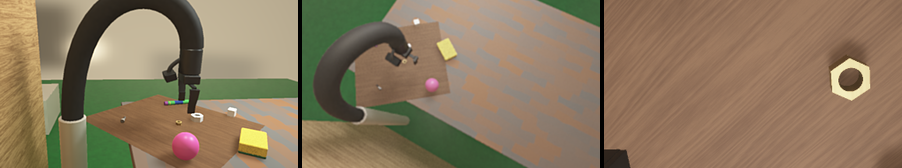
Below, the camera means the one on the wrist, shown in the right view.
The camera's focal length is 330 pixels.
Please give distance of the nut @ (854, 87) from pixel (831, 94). About 13 mm
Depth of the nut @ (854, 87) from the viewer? About 166 mm
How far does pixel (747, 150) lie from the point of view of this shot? About 189 mm
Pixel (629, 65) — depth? About 182 mm
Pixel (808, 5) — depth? About 163 mm
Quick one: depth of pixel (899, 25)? About 160 mm
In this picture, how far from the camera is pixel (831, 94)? About 174 mm
